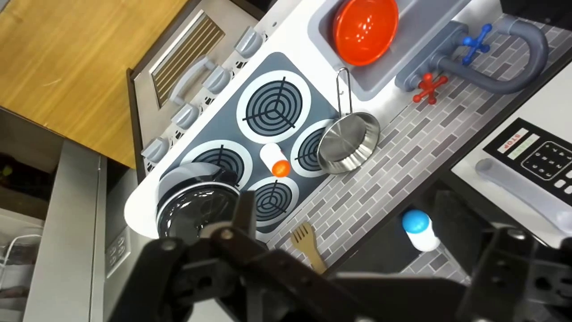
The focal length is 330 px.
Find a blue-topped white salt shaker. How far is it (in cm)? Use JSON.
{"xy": [418, 224], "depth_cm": 36.3}
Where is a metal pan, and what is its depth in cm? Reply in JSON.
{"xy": [348, 142], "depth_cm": 57.7}
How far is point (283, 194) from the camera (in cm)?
59.8
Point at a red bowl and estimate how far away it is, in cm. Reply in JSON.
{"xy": [366, 20], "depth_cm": 51.1}
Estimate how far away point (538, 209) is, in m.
0.29
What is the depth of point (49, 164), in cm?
107.7
